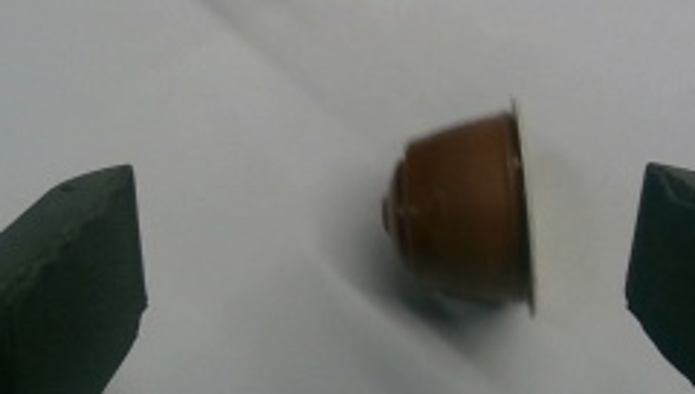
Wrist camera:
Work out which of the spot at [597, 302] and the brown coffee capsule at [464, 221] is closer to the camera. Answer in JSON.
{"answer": "brown coffee capsule at [464, 221]"}
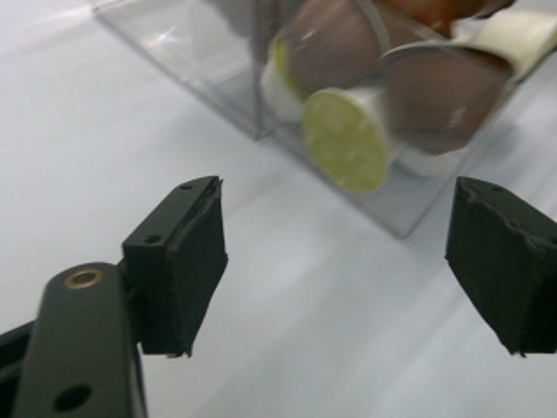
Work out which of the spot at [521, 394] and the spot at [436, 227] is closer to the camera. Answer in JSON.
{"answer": "spot at [521, 394]"}
